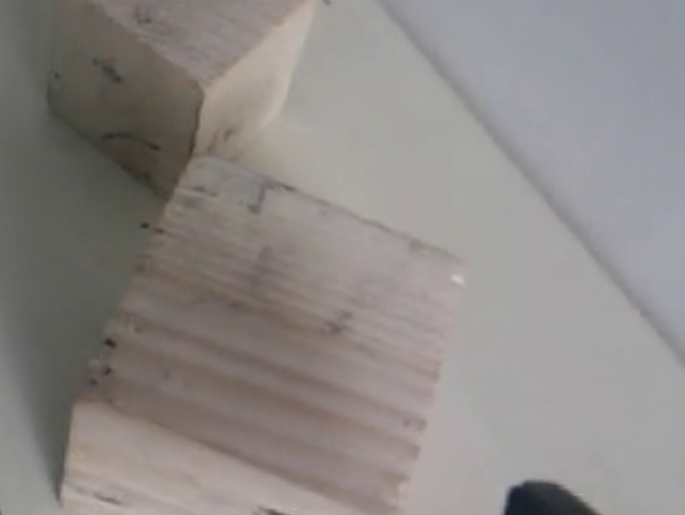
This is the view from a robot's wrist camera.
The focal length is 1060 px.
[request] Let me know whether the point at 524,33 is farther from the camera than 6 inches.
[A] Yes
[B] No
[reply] [A] Yes
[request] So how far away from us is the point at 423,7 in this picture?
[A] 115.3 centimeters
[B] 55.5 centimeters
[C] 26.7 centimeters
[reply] [C] 26.7 centimeters
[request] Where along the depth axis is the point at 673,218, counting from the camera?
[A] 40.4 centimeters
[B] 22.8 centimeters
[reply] [B] 22.8 centimeters
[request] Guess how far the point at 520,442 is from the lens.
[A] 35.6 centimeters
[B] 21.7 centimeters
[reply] [B] 21.7 centimeters
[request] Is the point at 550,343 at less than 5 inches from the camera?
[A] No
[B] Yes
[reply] [A] No
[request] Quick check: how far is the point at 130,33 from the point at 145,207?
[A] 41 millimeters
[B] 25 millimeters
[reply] [A] 41 millimeters
